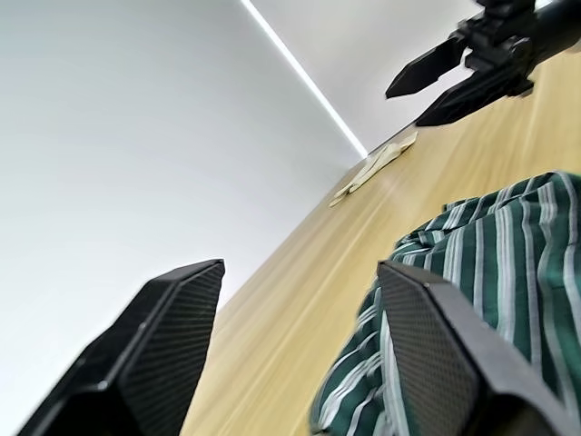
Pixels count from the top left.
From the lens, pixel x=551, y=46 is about 0.206m away.
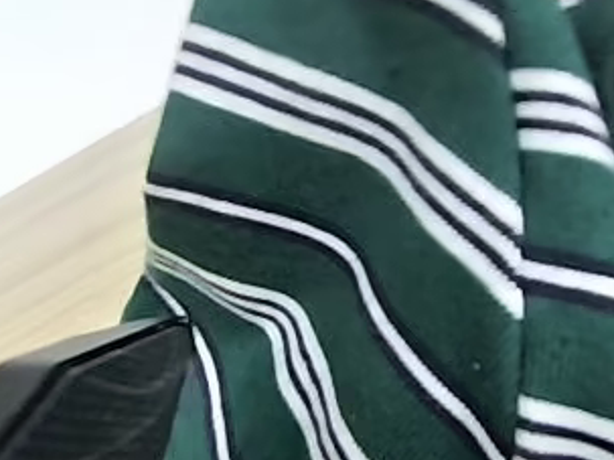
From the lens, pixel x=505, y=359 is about 0.074m away.
